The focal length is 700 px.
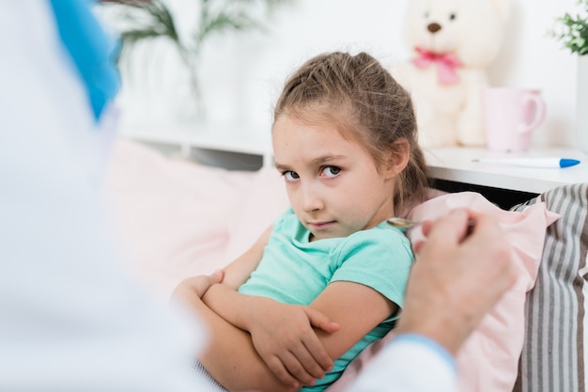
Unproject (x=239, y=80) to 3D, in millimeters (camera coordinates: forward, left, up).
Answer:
(2270, 179, 376)

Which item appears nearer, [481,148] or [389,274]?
[389,274]

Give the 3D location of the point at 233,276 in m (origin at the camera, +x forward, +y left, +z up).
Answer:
(1.10, 0.10, -0.13)

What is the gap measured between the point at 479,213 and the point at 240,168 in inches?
50.6

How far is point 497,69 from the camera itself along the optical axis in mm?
1548

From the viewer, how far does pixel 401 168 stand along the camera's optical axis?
105cm

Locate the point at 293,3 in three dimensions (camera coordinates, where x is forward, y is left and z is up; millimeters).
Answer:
(2027, 1, 560)

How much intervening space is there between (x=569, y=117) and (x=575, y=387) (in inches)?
28.3

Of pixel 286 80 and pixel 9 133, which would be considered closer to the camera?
pixel 9 133

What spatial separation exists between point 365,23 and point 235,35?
1.98 feet

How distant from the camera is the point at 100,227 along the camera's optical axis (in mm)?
417

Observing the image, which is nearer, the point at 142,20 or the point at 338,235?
the point at 338,235

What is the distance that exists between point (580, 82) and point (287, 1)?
3.49 ft

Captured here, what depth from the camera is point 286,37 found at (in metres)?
2.07

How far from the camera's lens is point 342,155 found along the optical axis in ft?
3.22

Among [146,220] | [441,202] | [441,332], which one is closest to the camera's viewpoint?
[441,332]

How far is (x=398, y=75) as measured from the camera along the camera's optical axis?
1.31 m

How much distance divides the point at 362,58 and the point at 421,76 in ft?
1.21

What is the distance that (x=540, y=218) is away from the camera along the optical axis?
918mm

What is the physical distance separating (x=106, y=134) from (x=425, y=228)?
290 mm

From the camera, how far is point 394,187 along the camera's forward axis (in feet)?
3.52

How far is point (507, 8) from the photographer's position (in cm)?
143

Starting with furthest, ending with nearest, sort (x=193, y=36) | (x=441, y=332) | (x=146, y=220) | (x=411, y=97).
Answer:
(x=193, y=36) → (x=146, y=220) → (x=411, y=97) → (x=441, y=332)
